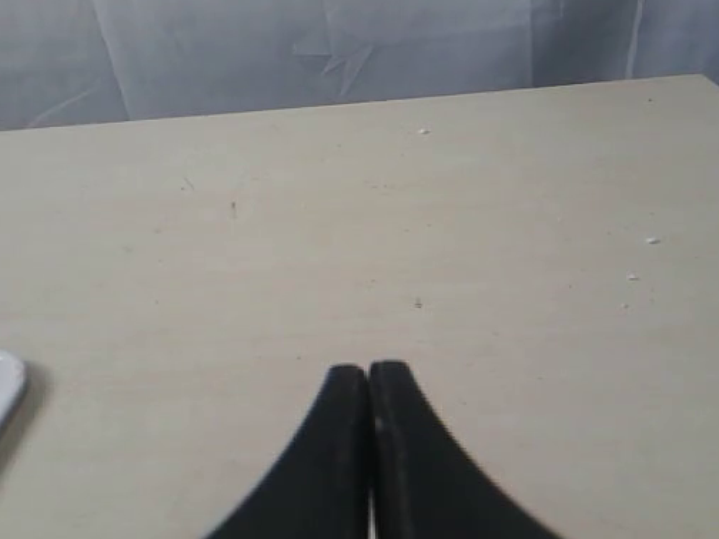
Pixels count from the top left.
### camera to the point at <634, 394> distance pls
35.7 centimeters

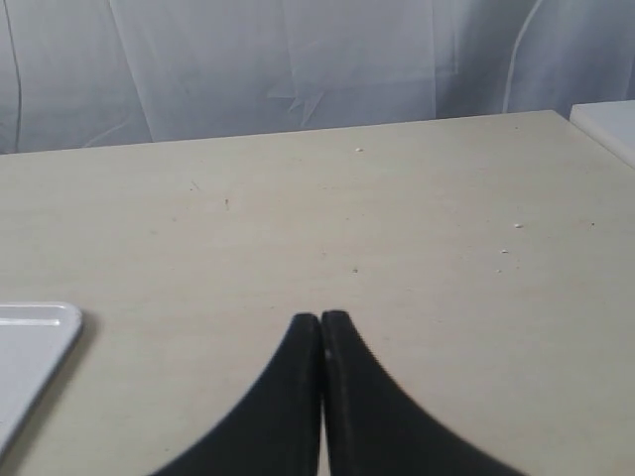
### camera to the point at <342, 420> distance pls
7.3 centimeters

